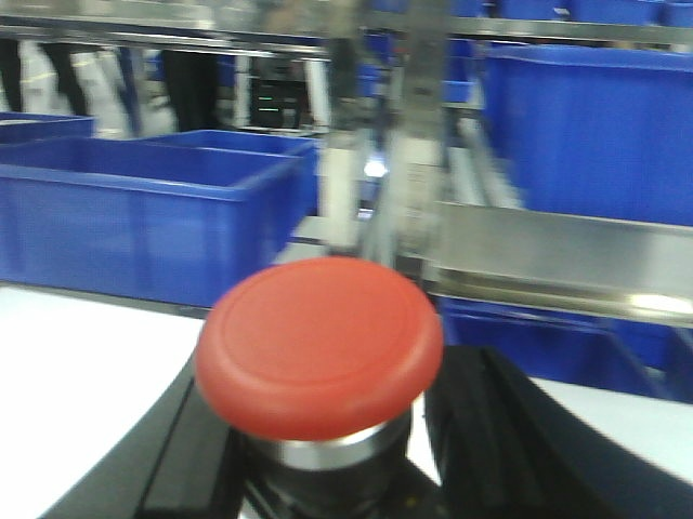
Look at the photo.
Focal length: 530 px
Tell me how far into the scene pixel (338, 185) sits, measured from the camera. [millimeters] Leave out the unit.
643
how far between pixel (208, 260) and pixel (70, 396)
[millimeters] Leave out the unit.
242
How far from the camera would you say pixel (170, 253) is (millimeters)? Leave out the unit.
714
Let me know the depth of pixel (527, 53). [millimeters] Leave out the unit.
524
